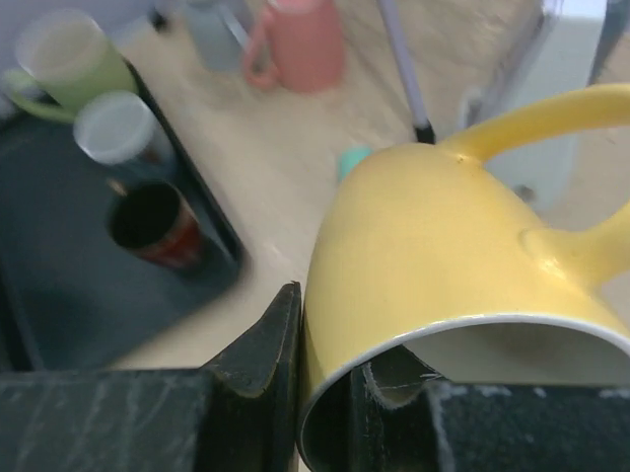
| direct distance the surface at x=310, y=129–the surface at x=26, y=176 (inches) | 13.0 |
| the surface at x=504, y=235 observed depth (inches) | 3.8 |
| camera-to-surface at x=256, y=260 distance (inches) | 16.9 |
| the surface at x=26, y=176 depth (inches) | 20.1 |
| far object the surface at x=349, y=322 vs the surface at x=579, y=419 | surface at x=349, y=322 |
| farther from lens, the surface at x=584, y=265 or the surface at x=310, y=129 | surface at x=310, y=129 |
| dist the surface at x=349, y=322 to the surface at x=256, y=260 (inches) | 13.6 |
